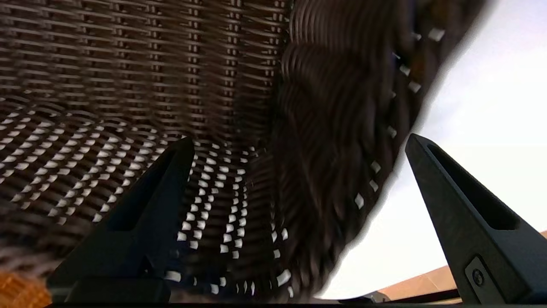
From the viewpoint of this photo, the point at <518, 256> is 7 cm away.
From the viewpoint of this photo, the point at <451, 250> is 9 cm away.
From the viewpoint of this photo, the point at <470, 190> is 9 cm away.
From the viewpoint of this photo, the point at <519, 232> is 8 cm away.
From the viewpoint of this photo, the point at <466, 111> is 23 cm away.
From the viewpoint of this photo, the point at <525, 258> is 7 cm away.
